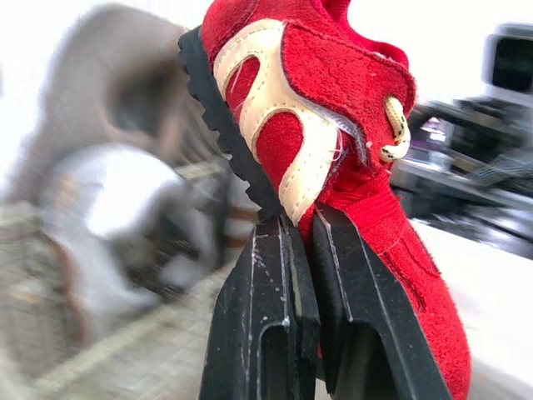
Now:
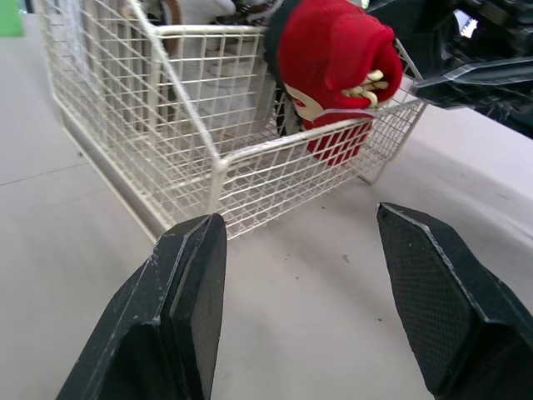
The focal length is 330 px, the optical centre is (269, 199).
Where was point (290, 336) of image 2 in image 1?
out of view
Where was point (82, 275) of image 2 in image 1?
out of view
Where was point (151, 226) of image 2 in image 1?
out of view
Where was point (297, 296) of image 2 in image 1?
out of view
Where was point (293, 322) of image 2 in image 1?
out of view
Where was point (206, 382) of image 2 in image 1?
on the gripper
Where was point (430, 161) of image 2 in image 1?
hidden
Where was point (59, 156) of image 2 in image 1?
out of view
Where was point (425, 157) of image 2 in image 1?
hidden
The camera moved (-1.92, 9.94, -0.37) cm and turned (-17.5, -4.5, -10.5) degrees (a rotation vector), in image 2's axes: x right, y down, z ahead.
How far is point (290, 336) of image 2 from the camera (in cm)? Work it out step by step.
Same point in image 1: out of view, so can't triangulate
Depth by eye ≈ 19.6 cm
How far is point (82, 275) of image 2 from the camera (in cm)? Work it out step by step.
Same point in image 1: out of view, so can't triangulate
Depth by eye ≈ 19.0 cm
